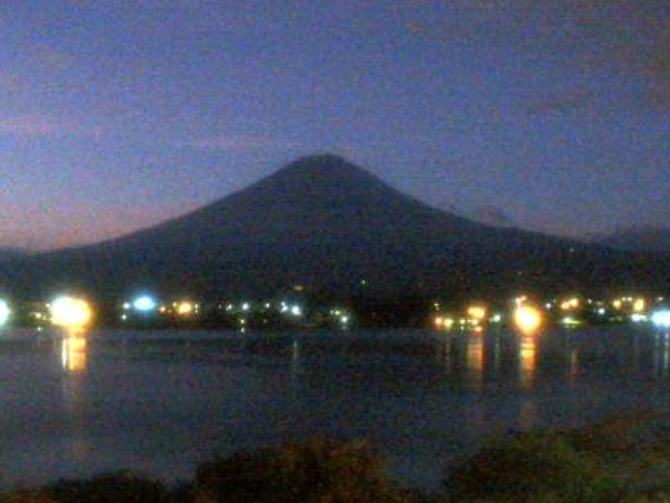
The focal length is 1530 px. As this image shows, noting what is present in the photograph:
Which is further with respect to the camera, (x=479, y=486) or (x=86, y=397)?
(x=86, y=397)

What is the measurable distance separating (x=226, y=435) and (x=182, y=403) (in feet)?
26.3

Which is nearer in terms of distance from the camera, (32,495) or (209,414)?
(32,495)

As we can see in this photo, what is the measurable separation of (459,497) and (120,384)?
37.2 metres

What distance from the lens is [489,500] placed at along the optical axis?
53.4ft

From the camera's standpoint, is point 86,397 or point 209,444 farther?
point 86,397

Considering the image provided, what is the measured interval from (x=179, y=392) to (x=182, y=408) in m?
5.02

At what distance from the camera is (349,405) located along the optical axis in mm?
46347

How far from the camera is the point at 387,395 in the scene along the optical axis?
4975cm

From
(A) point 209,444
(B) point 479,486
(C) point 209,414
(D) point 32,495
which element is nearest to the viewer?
(D) point 32,495

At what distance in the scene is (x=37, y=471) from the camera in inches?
1101

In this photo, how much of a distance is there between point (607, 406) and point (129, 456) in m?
19.9

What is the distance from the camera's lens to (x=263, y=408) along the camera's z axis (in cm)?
4439

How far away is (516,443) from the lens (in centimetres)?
1631

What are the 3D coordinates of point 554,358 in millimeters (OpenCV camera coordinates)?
(10514, 5153, 73772)

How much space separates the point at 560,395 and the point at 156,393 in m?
13.6

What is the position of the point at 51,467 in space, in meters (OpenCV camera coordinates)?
(-5.43, 4.14, 29.10)

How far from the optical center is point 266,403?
46021 millimetres

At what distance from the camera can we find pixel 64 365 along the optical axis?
61.2m

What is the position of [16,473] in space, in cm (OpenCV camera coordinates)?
(-575, 402, 2741)

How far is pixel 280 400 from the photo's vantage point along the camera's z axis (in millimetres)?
47258

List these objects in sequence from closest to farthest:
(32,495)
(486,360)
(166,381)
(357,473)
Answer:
(32,495) < (357,473) < (166,381) < (486,360)

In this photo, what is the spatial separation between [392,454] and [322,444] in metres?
24.0
